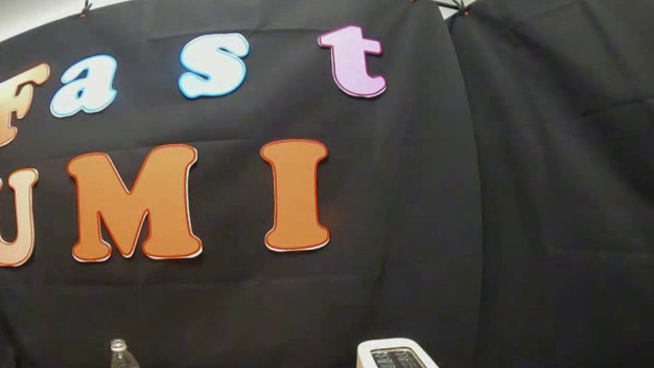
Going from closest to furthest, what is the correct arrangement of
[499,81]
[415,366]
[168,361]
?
[415,366] → [168,361] → [499,81]

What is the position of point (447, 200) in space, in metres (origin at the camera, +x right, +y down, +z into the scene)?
(0.321, 0.040, 0.848)

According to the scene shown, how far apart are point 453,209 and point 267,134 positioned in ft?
1.721

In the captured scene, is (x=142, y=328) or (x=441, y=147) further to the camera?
(x=441, y=147)

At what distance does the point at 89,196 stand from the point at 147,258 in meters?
0.233

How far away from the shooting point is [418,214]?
0.827 metres

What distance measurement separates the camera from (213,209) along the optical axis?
728mm

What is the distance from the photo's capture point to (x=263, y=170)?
30.31 inches

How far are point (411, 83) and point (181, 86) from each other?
614 mm

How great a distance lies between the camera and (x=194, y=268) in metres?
0.697

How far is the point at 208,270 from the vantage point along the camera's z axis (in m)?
0.704

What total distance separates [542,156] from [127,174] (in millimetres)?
1007

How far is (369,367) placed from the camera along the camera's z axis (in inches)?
17.19

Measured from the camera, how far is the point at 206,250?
2.326 ft

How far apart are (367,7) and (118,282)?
1133mm

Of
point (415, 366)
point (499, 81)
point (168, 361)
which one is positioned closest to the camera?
point (415, 366)

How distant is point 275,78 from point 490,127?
0.603 meters

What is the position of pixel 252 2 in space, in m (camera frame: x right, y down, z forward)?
(-0.206, -0.630, 0.846)

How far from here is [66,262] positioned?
24.33 inches

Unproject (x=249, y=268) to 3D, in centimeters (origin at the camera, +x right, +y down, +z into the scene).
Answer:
(-17.9, 21.6, 72.6)

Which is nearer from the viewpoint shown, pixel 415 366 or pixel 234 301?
pixel 415 366

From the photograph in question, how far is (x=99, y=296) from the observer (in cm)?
62.7

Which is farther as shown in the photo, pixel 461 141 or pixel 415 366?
pixel 461 141
